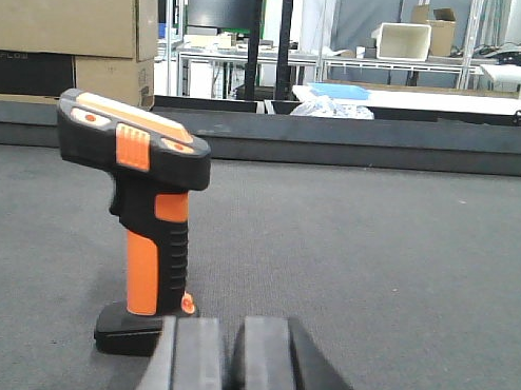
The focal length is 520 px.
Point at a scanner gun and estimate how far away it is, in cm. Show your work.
Position in the image: (140, 214)
Edge pixels: (133, 106), (133, 354)
Size in the image = 354 − 106 = 248 px
Actual size ≈ 17.9 cm
Distance = focal length × actual size / size in the image = 520 × 17.9 / 248 = 37.5 cm
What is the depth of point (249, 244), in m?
0.595
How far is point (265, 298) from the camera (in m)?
0.478
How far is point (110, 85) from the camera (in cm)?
94.9
